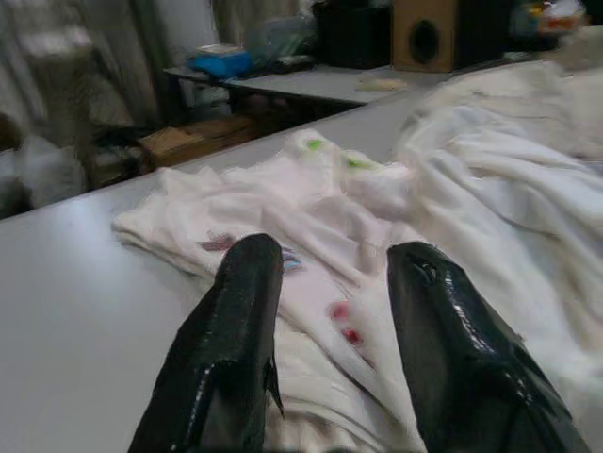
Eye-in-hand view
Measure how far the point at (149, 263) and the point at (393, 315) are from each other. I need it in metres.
Around 0.338 meters
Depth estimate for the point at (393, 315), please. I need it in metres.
Around 0.100 meters
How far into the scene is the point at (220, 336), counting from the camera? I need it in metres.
Around 0.063 meters
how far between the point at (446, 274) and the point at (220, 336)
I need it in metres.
Around 0.046 meters
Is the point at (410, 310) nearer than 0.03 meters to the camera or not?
No
